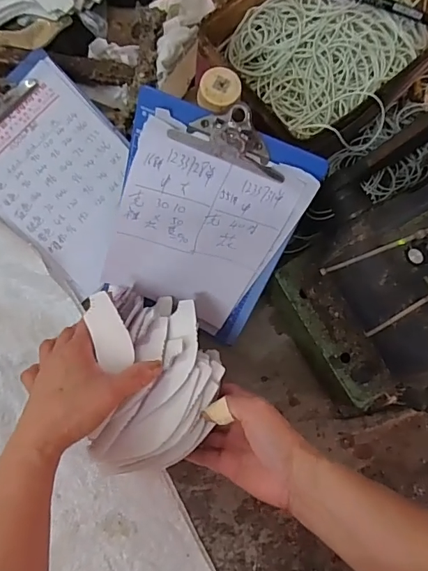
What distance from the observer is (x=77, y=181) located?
46.0cm

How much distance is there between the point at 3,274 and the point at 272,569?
399 millimetres

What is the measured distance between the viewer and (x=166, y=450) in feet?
1.24

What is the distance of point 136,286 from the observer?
43.5 centimetres

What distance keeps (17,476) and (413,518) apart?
0.827 ft

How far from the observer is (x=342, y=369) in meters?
0.41

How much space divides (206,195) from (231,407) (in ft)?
0.56

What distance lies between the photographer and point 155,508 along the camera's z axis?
1.441 feet

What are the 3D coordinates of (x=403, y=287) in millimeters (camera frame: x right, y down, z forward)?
(138, 2, 324)

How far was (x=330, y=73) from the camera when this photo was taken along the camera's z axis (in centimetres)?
39.8

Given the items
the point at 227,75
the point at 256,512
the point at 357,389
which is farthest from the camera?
the point at 256,512

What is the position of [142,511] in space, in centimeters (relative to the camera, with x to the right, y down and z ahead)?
(-7.0, 22.1, 43.8)

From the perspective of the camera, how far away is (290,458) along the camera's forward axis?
1.124 feet

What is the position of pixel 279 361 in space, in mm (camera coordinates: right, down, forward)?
(69, 80, 473)

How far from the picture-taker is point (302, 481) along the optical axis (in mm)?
333

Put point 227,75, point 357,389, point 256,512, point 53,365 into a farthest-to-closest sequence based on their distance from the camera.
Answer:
point 256,512 > point 357,389 > point 53,365 > point 227,75

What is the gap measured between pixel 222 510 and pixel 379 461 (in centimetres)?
17.1

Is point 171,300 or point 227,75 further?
point 171,300

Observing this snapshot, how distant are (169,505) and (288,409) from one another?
0.15 meters

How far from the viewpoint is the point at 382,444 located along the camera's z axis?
47.0 cm

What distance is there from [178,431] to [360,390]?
0.17m

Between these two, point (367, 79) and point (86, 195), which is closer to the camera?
point (367, 79)

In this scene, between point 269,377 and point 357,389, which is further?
point 269,377
